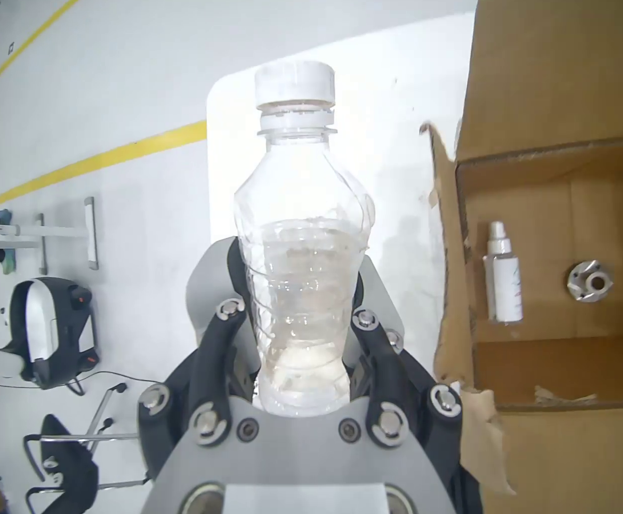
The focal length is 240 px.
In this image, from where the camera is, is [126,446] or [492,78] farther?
[126,446]

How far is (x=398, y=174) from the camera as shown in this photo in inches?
15.19

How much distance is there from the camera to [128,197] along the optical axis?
1363mm

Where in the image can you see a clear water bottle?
(298,204)

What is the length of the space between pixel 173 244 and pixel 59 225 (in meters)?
1.113

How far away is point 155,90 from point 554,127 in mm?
1751

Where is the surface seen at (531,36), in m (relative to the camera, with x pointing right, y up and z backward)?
(0.126, 0.126, -0.124)

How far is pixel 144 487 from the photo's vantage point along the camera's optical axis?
1.371m

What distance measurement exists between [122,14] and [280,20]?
1.202 m

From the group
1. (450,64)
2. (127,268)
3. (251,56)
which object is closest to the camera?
(450,64)

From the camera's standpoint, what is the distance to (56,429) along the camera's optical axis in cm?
99.9

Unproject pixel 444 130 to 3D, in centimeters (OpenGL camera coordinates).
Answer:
(20.1, 19.1, -36.3)

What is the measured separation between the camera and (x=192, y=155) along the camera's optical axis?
1221 mm

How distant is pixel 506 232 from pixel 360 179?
22.7cm

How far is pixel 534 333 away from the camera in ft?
1.096

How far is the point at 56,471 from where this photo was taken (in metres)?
0.967

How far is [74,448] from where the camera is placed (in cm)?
100.0

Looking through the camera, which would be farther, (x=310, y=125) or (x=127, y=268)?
(x=127, y=268)
